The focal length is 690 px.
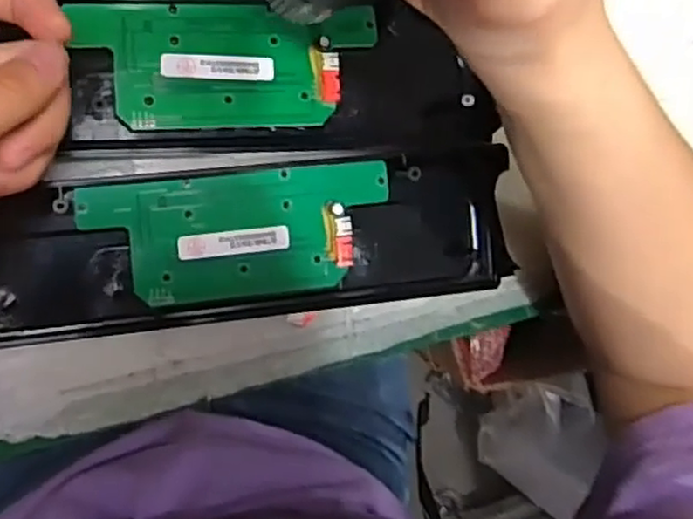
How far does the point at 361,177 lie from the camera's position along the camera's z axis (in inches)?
12.45

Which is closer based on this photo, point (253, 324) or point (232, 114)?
point (232, 114)

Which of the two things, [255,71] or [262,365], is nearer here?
[255,71]

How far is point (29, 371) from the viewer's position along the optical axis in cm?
28.5

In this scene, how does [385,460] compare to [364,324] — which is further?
[385,460]

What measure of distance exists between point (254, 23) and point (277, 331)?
0.457 feet

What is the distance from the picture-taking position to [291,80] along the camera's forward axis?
0.298 metres

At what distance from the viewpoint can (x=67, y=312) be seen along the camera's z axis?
0.286 m

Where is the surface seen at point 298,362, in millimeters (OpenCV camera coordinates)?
(-25, 48, 335)

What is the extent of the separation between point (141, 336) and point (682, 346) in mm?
216

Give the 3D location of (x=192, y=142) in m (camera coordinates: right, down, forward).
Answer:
(-0.069, -0.052, 0.296)

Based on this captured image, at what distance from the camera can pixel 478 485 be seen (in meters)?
1.265

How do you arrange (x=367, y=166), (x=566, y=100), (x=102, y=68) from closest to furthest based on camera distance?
1. (x=566, y=100)
2. (x=102, y=68)
3. (x=367, y=166)

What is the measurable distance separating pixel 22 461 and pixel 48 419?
221 mm

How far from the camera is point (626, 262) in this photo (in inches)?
11.01

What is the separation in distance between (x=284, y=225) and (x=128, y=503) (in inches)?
8.02

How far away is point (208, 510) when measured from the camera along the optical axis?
40.6 cm

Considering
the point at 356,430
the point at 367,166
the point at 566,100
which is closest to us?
the point at 566,100

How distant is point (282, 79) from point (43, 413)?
180 mm

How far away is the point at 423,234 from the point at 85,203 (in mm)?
158

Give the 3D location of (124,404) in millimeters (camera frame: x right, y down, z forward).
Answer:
(-101, 65, 306)

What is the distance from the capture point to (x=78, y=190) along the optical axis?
272 millimetres

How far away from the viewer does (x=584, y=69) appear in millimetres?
204
